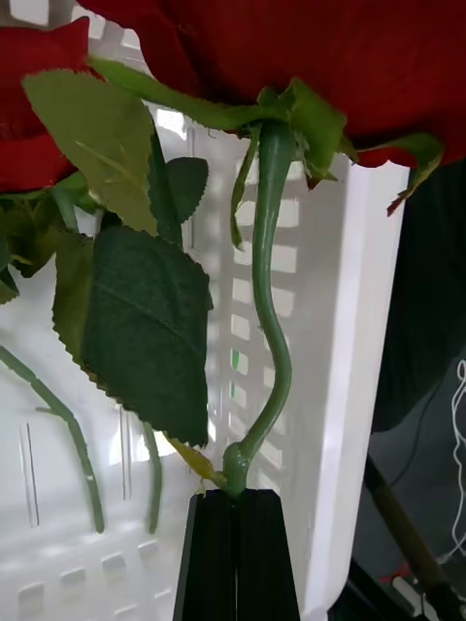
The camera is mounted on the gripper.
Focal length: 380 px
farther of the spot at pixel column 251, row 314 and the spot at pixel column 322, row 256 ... the spot at pixel column 251, row 314
